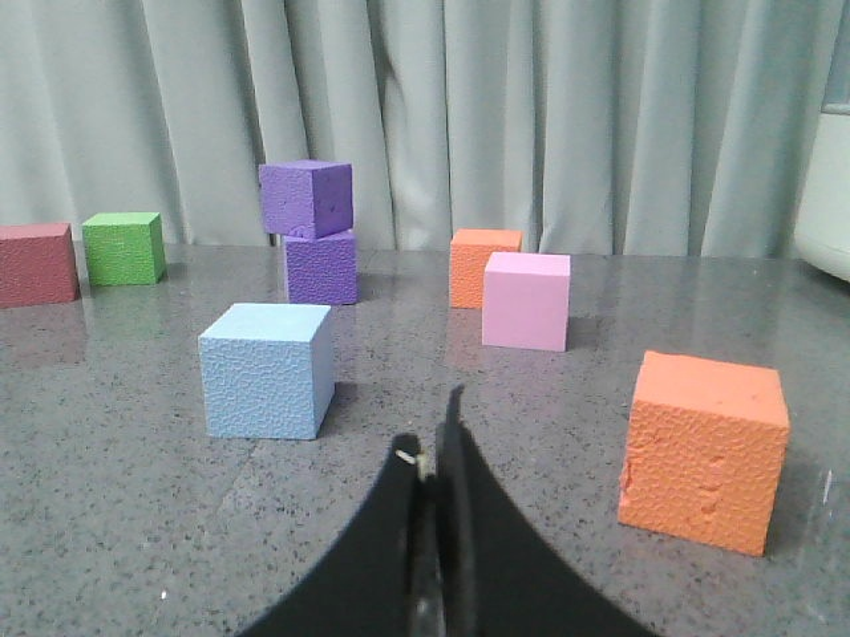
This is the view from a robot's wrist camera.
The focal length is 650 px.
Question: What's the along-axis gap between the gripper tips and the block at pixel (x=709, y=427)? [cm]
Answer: Estimated 12.1 centimetres.

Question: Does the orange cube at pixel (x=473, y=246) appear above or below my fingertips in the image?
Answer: In the image, the orange cube at pixel (x=473, y=246) is above the fingertips.

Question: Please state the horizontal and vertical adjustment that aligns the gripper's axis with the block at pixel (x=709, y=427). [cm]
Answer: Shift 11.0 centimetres right and 6.3 centimetres down.

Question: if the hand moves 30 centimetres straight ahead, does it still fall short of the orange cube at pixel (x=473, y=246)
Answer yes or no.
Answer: Yes

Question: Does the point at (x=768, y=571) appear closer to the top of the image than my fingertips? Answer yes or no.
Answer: No.

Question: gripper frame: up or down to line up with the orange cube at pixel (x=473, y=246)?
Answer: Move down.

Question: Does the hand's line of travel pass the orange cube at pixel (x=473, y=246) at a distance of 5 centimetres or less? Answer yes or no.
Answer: No

